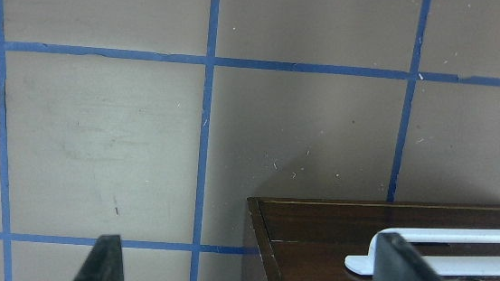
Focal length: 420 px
fingertip offset to the white bar handle at column 460, row 266: 20.5 cm right, then 12.6 cm down, then 20.8 cm forward
